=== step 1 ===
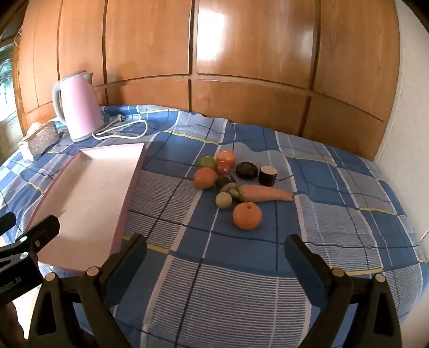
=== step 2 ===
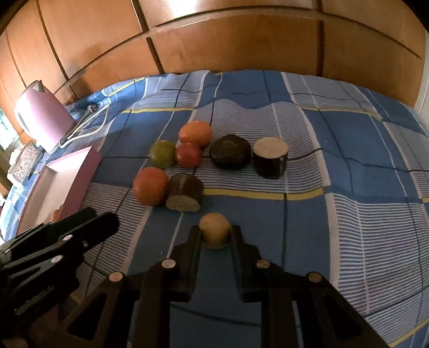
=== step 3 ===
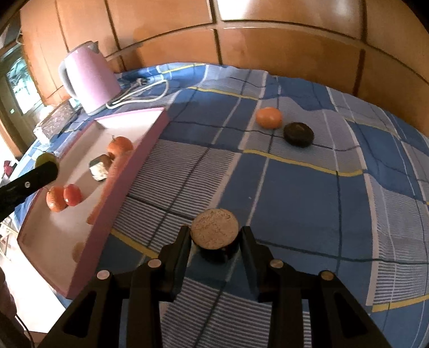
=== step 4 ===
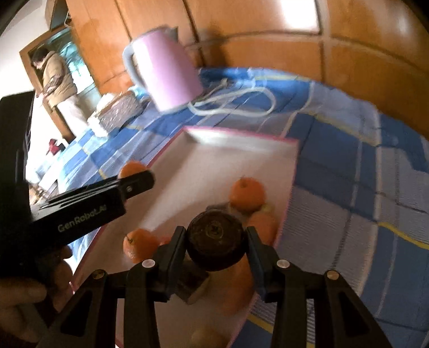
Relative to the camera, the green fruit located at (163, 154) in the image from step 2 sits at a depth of 18.5 cm.
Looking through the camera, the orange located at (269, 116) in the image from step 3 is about 22.8 cm away.
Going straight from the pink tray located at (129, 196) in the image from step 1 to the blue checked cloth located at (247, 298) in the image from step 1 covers 22.0 cm.
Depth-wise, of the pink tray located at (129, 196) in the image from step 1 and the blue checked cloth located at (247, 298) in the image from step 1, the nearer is the blue checked cloth.
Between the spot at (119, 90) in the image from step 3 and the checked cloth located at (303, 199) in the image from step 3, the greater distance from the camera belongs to the spot at (119, 90) in the image from step 3.
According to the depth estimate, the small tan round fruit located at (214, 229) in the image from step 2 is 11.3 cm from the camera.
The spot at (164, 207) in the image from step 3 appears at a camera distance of 17.0 cm.
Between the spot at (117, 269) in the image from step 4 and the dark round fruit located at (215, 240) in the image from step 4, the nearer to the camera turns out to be the dark round fruit located at (215, 240) in the image from step 4.
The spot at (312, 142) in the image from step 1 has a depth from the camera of 49.7 cm.
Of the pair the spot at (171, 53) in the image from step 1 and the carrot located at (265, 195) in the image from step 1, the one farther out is the spot at (171, 53) in the image from step 1.
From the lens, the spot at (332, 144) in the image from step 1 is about 52.4 cm away.
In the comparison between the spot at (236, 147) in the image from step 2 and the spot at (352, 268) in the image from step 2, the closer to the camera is the spot at (352, 268) in the image from step 2.
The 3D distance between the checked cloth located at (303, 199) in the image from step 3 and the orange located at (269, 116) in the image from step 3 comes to 12.7 cm.
